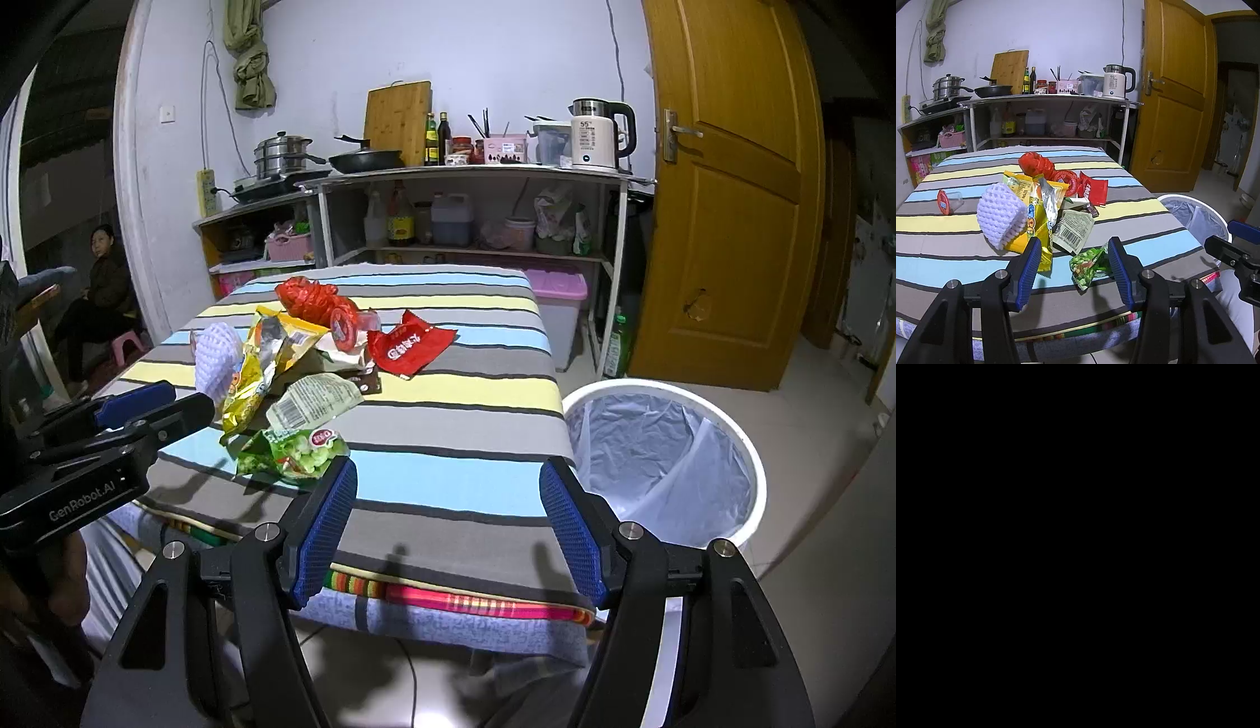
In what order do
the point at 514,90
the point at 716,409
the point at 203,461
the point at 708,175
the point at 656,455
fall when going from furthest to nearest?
the point at 514,90 > the point at 708,175 > the point at 656,455 > the point at 716,409 > the point at 203,461

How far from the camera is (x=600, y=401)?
36.8 cm

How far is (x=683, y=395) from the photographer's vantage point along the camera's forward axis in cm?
33.9

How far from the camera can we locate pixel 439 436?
248 millimetres

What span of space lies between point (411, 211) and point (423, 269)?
0.877 meters

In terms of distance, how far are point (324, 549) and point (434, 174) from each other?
114.6cm

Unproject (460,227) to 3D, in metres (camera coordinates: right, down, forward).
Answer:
(0.056, -0.585, 1.271)

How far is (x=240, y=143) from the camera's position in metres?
1.259

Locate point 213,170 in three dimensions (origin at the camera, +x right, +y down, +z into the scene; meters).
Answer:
(-1.075, -0.950, 1.110)

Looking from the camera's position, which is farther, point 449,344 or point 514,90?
point 514,90

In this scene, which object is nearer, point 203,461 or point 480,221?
point 203,461

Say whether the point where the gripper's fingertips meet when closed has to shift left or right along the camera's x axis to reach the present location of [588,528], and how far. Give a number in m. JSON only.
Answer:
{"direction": "right", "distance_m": 0.035}

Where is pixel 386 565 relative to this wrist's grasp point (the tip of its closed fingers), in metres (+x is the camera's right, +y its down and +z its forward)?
(-0.031, 0.059, 0.026)

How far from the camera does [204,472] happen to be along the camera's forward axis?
212 mm

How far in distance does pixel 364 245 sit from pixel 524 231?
683mm

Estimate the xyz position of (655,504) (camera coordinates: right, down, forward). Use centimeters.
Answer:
(27.2, 16.7, 36.6)

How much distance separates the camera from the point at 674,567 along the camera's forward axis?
0.061 metres

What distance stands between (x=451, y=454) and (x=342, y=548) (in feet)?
0.322

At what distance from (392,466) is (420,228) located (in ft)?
4.349

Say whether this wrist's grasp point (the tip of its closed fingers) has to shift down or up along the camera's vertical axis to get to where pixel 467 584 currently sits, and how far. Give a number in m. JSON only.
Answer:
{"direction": "down", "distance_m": 0.064}

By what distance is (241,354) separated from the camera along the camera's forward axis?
0.262m

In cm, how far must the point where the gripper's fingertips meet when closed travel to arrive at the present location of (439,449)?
10.9

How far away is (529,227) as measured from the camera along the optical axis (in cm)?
120.9

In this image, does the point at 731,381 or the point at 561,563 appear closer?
the point at 561,563

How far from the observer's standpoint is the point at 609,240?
45.33 inches

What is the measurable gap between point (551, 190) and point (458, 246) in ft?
1.433

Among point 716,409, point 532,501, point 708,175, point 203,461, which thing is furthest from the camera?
point 708,175
